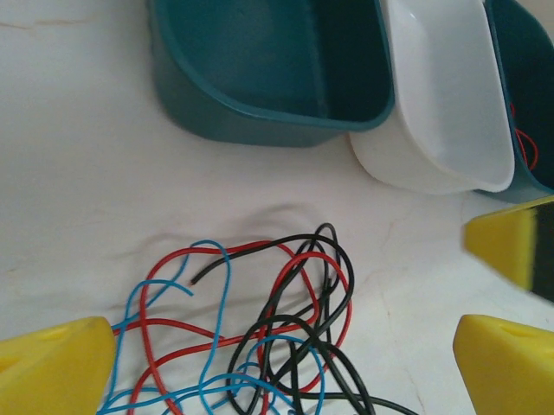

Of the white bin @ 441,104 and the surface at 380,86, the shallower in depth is the surface at 380,86.
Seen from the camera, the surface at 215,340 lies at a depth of 18.9 cm.
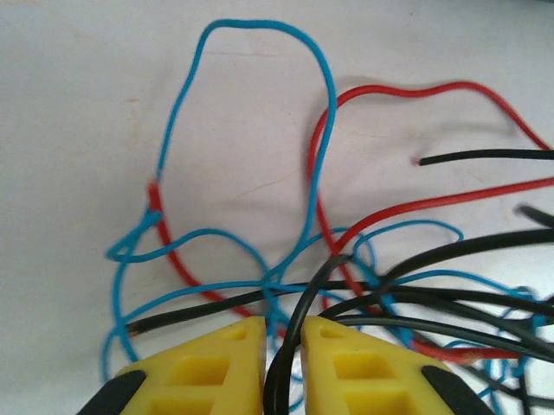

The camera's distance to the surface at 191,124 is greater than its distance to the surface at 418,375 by 5.0 cm.
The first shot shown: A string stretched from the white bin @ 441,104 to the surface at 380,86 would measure 17.8 cm.
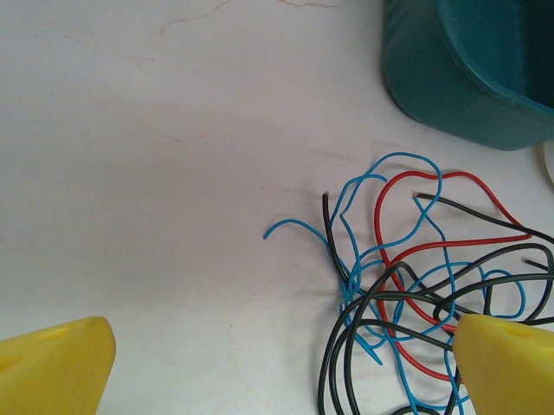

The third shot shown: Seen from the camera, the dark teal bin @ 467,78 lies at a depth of 18.0 cm.
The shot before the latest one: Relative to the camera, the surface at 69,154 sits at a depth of 9.9 cm.
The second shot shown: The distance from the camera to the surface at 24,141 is 9.5 cm.
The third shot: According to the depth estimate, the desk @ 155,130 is 17.7 cm from the camera.
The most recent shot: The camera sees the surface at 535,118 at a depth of 19.5 cm.
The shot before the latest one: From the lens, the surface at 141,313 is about 10.7 cm away.
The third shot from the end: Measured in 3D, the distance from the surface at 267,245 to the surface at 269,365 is 7.1 cm.
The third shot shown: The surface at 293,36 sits 22.0 cm from the camera.
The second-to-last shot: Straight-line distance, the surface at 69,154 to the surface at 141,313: 5.3 cm.
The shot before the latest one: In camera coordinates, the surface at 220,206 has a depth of 11.5 cm.
